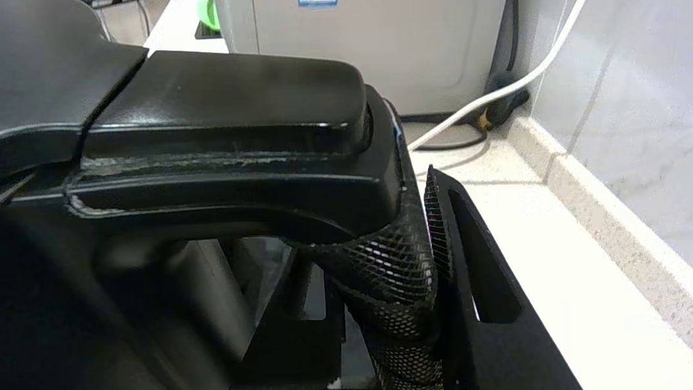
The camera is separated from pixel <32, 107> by 6 centimetres.
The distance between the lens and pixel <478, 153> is 57 centimetres.
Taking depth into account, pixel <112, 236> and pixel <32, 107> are 2 centimetres apart.
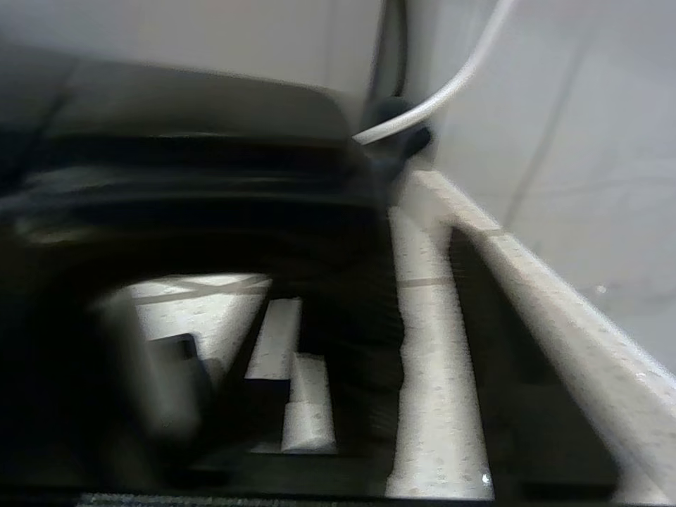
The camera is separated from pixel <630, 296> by 24 centimetres.
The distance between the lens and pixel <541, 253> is 29 centimetres.
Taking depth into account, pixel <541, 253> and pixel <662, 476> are 14 centimetres apart.
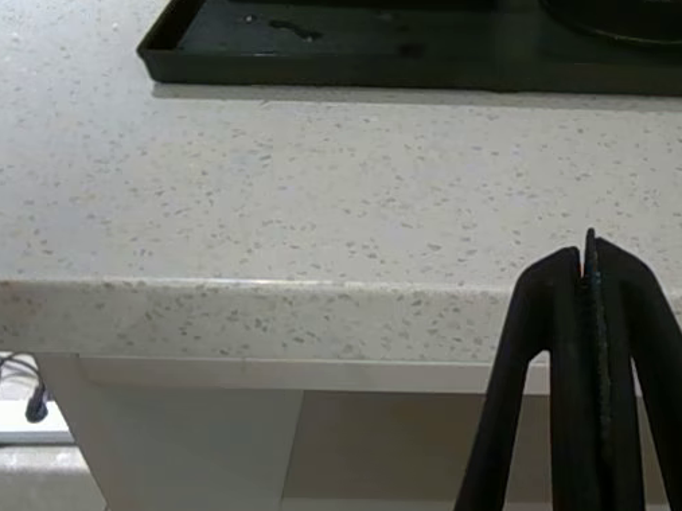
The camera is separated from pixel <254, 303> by 32 centimetres.
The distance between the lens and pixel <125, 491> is 41 centimetres.
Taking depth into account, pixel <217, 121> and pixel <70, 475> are 106 centimetres apart.
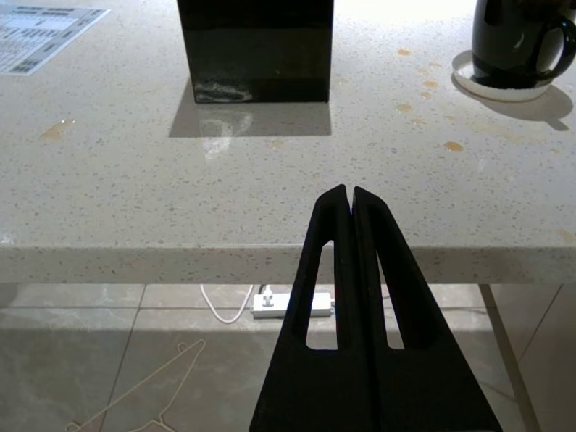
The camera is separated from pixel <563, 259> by 33 centimetres.
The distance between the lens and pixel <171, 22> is 65 centimetres.
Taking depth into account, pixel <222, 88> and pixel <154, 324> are 101 centimetres apart.
